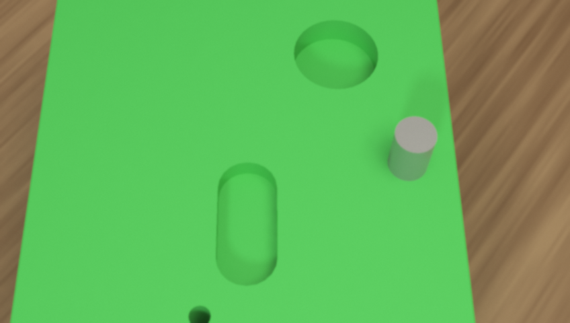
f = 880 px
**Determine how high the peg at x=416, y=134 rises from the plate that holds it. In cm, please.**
1.7 cm

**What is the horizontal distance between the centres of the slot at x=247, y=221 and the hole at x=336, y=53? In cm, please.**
6.7 cm

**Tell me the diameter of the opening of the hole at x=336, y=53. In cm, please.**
2.8 cm

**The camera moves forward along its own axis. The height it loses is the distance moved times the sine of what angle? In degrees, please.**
61 deg

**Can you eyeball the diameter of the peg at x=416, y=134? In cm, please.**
1.2 cm

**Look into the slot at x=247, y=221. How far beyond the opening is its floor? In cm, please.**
0.7 cm

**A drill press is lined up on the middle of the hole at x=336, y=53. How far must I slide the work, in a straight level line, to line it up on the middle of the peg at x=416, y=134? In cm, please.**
4.6 cm

